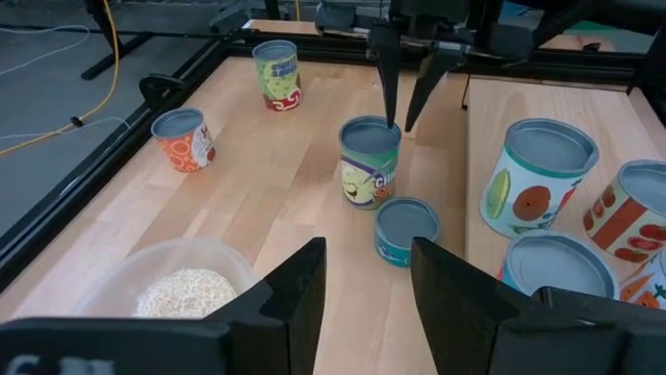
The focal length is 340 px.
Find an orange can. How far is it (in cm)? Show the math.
Location: (179, 129)
Opposite edges: (172, 111), (194, 169)
Apparent size = √((194 − 172)² + (169 − 111)²) = 62 px
Real size ≈ 8.0 cm
Distance = focal length × real size / apparent size = 340 × 8.0 / 62 = 43.9 cm
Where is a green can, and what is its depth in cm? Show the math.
Location: (368, 140)
Opposite edges: (370, 117), (370, 208)
Apparent size = 208 − 117 = 91 px
Real size ≈ 10.1 cm
Distance = focal length × real size / apparent size = 340 × 10.1 / 91 = 37.7 cm
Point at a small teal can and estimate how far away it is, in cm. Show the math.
Location: (406, 219)
Opposite edges: (407, 198), (407, 266)
Apparent size = 266 − 198 = 68 px
Real size ≈ 7.0 cm
Distance = focal length × real size / apparent size = 340 × 7.0 / 68 = 35.0 cm
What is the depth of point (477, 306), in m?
0.064
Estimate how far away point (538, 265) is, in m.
0.227
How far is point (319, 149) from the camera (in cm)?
46.3
